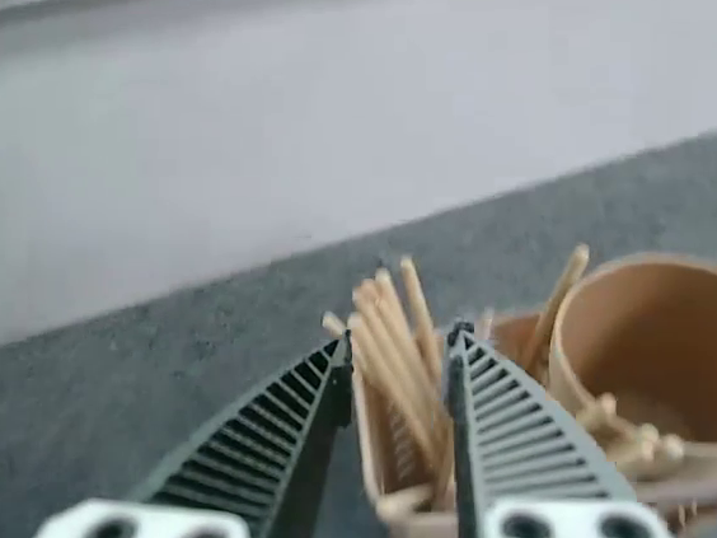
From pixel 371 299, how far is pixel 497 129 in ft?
0.954

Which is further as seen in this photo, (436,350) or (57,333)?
(57,333)

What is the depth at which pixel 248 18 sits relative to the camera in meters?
0.330

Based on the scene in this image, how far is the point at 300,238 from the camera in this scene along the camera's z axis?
1.518 feet

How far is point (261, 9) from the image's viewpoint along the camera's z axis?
32.9 centimetres

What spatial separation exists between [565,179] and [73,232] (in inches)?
15.71

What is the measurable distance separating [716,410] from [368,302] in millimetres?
135

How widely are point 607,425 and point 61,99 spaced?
322mm

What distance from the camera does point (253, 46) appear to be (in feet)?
1.123

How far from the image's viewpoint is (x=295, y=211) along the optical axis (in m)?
0.442

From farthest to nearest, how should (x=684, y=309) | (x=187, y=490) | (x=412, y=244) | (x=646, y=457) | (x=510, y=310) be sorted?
(x=412, y=244), (x=510, y=310), (x=684, y=309), (x=646, y=457), (x=187, y=490)

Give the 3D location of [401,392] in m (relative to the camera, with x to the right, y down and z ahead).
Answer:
(0.016, 0.047, 0.218)

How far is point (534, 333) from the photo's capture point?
22.1 cm

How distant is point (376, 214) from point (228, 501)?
15.67 inches

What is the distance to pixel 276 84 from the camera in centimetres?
36.5

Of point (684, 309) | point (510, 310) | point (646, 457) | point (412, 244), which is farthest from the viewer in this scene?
point (412, 244)

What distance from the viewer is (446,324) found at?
41.2 centimetres

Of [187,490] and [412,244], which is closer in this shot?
[187,490]

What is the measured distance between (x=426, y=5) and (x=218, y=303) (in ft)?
0.852

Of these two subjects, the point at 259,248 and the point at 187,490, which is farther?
the point at 259,248

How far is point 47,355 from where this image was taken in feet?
1.401

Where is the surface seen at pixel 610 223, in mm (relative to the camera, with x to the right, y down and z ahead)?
(207, -38, 468)

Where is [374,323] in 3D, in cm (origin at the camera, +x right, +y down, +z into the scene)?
(0.6, 2.0, 20.5)
